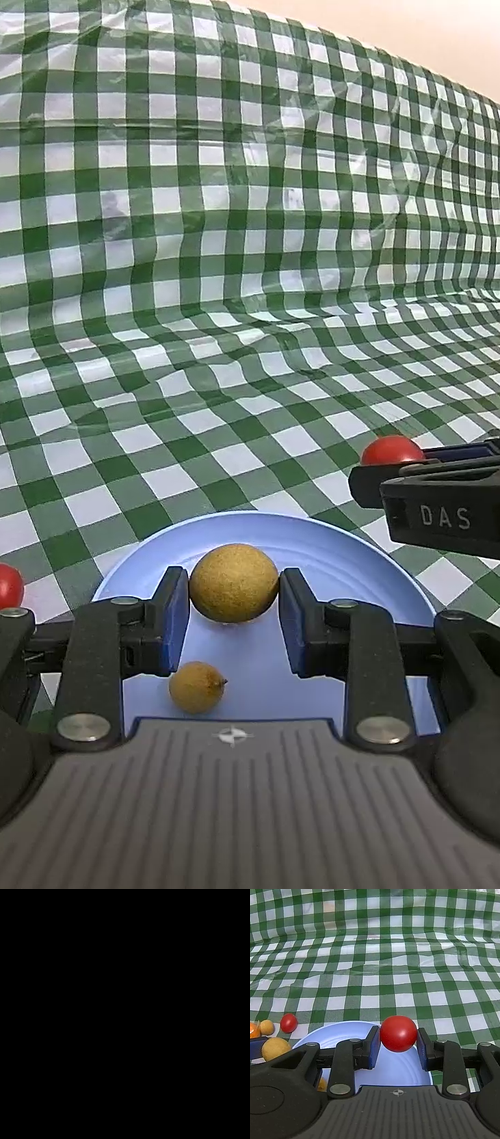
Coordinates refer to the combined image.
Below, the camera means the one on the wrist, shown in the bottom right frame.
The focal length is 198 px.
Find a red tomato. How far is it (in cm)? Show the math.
Position in the image: (398, 1033)
Opposite edges: (398, 1015), (398, 1052)
Size in the image = 1052 − 1015 = 37 px
True size ≈ 2.5 cm
Depth = focal length × true size / size in the image = 198 × 2.5 / 37 = 13.4 cm
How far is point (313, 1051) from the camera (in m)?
0.08
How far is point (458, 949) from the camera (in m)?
0.47
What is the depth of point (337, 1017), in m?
0.32
